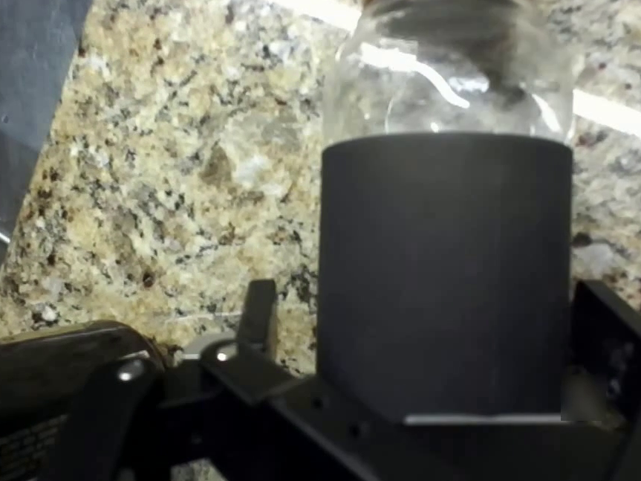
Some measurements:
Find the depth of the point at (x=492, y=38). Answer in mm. 136 millimeters
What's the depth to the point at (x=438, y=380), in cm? 12.0 centimeters
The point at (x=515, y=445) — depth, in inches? 3.6 inches
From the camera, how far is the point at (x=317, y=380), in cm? 9.8 centimeters
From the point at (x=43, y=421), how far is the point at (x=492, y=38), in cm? 18.0 centimeters
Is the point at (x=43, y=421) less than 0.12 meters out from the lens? no
